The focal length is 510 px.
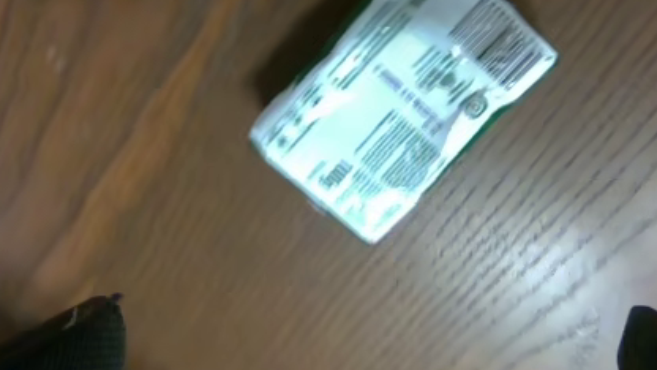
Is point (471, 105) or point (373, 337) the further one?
point (373, 337)

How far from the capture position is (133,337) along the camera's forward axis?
243 mm

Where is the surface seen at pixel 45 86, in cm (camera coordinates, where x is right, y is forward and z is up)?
(-10.9, 20.3, 3.8)

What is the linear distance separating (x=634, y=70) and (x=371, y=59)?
3.63 inches

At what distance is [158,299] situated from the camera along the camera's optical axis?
0.233 meters

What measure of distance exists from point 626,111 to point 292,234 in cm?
13.2

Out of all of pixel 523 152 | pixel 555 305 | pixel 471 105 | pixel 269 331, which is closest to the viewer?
pixel 471 105

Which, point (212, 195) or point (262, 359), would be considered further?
point (262, 359)

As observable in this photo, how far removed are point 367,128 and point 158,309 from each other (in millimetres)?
137

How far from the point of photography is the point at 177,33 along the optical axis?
7.34 inches

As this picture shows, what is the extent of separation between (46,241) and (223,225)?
8.1cm

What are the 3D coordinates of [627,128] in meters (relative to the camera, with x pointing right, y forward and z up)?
(0.106, 0.172, 0.020)

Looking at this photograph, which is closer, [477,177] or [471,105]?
[471,105]

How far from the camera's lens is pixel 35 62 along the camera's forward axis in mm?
200

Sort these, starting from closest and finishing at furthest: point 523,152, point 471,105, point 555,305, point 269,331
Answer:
point 471,105 → point 523,152 → point 555,305 → point 269,331

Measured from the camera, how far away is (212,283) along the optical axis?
225 millimetres

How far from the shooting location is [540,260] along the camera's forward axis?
0.196 meters

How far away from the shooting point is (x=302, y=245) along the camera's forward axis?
21.1 centimetres

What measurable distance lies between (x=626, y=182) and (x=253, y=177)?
14.0 centimetres

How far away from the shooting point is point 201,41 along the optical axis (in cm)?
18.6

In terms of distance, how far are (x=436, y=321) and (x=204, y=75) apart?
0.135 meters

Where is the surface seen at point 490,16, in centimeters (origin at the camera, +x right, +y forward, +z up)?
(4.6, 14.0, 4.8)

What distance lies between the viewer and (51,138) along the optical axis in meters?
0.211
